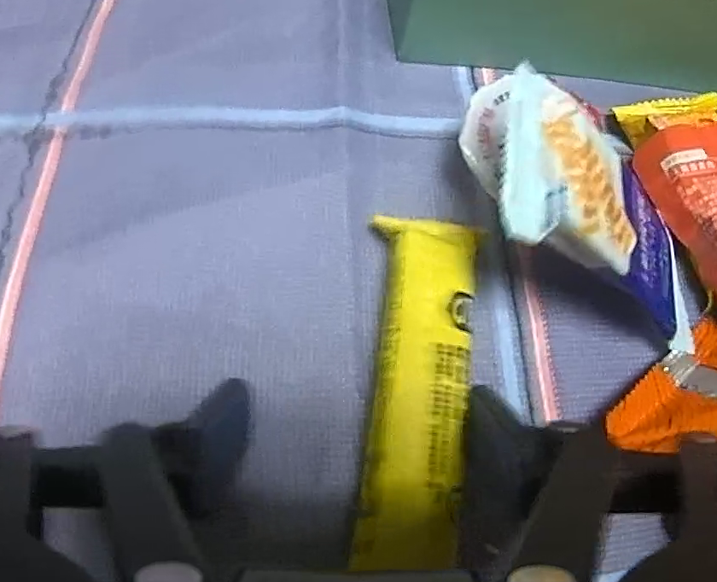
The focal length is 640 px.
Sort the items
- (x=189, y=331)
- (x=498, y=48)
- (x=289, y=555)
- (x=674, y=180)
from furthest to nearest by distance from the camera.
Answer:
(x=498, y=48) → (x=674, y=180) → (x=189, y=331) → (x=289, y=555)

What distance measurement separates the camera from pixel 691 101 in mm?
237

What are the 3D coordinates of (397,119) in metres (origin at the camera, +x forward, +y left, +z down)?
(0.231, -0.014, -0.063)

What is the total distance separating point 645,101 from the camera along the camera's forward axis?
0.841ft

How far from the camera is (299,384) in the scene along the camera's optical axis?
0.179m

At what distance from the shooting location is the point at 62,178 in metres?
0.201

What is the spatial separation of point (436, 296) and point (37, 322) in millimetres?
118

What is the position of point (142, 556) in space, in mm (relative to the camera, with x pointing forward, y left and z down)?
(66, 24, 31)

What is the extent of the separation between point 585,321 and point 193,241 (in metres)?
0.129

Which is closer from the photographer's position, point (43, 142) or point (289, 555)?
point (289, 555)

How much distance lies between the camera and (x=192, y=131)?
0.216m

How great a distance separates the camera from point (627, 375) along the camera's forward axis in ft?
0.631

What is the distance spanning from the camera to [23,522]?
2.74 inches

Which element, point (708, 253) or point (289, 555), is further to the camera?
point (708, 253)

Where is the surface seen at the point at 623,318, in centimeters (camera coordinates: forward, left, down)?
(20.2, -8.9, 1.0)

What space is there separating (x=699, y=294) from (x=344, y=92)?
15.3 cm

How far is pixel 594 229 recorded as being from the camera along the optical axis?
0.165m

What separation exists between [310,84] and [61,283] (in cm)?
11.8

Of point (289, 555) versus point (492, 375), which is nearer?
point (289, 555)

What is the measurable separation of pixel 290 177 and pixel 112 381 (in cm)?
9.0

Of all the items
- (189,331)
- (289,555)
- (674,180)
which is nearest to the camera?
(289,555)

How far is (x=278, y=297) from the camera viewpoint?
0.626 ft

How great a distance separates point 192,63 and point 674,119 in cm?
19.2
